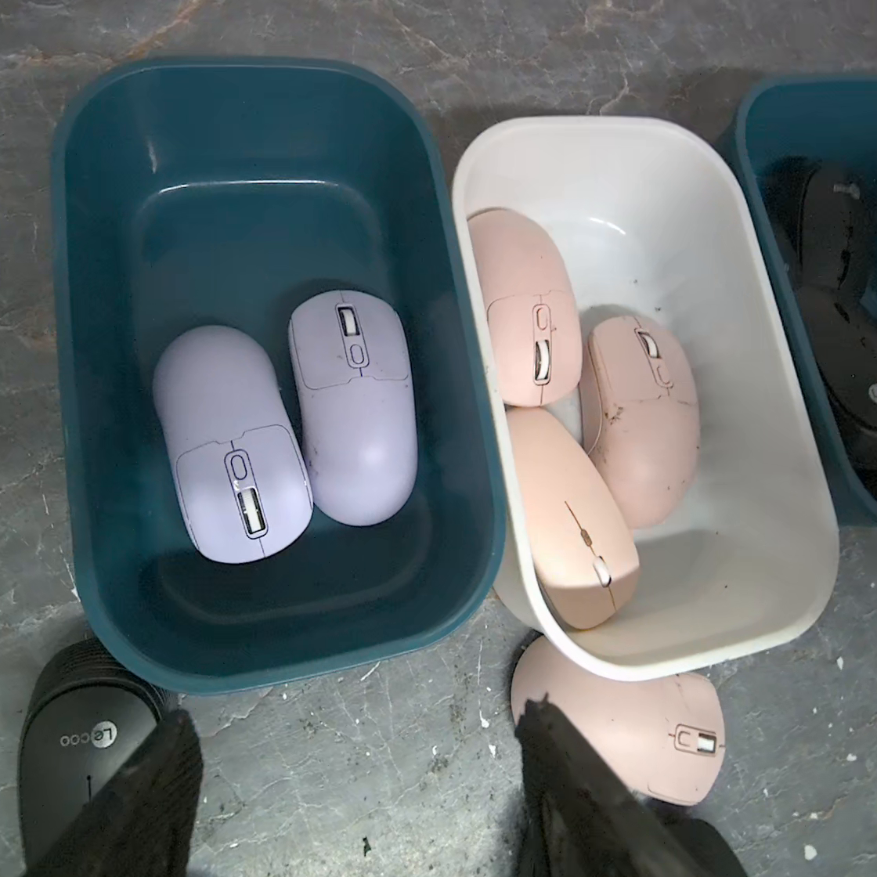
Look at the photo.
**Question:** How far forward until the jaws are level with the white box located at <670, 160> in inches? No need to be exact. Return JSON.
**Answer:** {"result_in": 10}

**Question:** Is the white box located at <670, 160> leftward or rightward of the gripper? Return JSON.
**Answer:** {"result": "right"}

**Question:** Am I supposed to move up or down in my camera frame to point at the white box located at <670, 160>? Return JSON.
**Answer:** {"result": "up"}

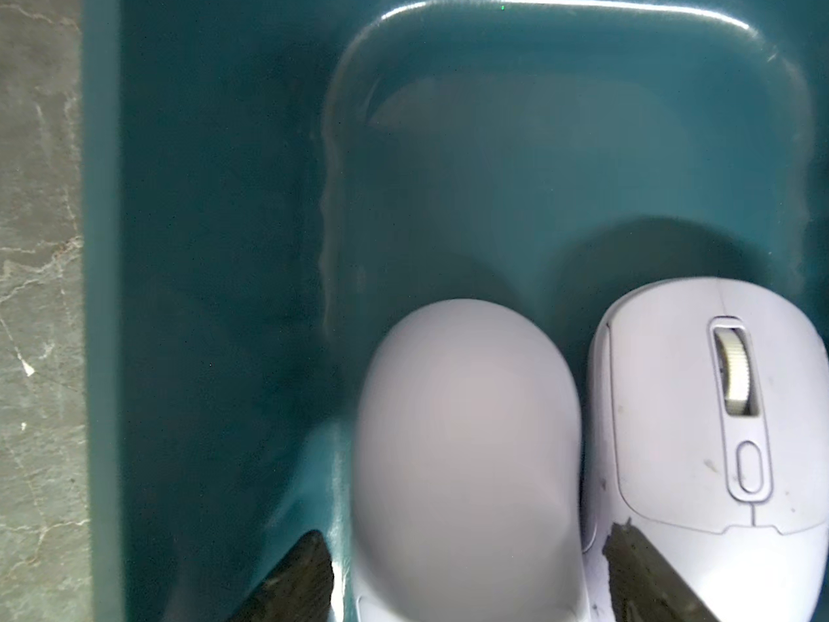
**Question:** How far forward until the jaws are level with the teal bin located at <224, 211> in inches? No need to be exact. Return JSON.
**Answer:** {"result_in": 1}

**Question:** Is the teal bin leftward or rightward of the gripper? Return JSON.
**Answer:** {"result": "left"}

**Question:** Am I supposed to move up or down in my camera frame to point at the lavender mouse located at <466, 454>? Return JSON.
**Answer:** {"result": "up"}

